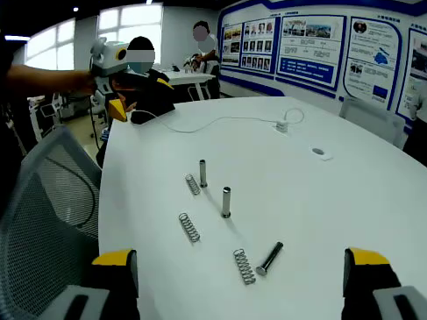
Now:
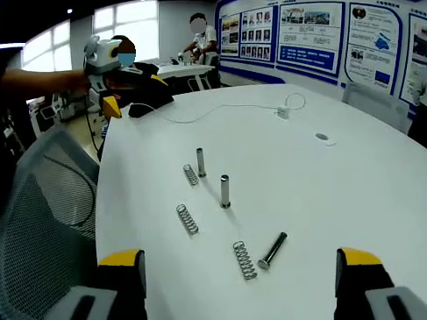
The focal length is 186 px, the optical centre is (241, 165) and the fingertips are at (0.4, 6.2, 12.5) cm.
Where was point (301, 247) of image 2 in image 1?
[297, 256]
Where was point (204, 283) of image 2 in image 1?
[206, 287]
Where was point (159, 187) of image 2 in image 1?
[161, 195]
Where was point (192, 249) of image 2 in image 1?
[194, 256]
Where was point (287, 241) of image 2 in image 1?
[283, 250]
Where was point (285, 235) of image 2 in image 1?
[281, 244]
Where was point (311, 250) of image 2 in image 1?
[306, 258]
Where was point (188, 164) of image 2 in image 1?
[189, 174]
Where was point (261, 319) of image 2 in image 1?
out of view
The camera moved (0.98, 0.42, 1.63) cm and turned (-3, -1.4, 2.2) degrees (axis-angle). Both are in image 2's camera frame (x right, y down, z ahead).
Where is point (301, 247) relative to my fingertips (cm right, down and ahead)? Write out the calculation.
Match in image 1: (297, 256)
Lens distortion: too large to triangulate
Estimated depth ~ 22.9 cm
Right of the camera ~ 8.2 cm
Down from the camera ~ 11.3 cm
Offset = (right, down, depth) - fingertips = (8.2, 11.3, 22.9) - (0.4, 6.2, 12.5) = (7.8, 5.1, 10.4) cm
If I closed now, would that point be between the fingertips? no
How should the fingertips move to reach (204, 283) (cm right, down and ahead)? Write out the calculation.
Match in image 1: (206, 287)
Lens distortion: significant, but it mostly cancels in the depth
With the camera's turn undone = (206, 287) rotated by (3, 1.4, -2.2) degrees = (216, 274)
Shift in x = 216 - 204 = 12 px
Pixels from centre = 216 - 241 = -25 px
Depth = (focal length * move right - pixels from centre * move ahead) / shift = (186 * 0.98 - (-25) * 1.63) / 12 = (182.28 - (-40.75)) / 12 = 223.03 / 12 = 18.6 cm
Right of the camera ~ -4.4 cm
Down from the camera ~ 14.1 cm
Offset = (right, down, depth) - fingertips = (-4.4, 14.1, 18.6) - (0.4, 6.2, 12.5) = (-4.8, 7.9, 6.1) cm
If I closed now, would that point be between the fingertips? no
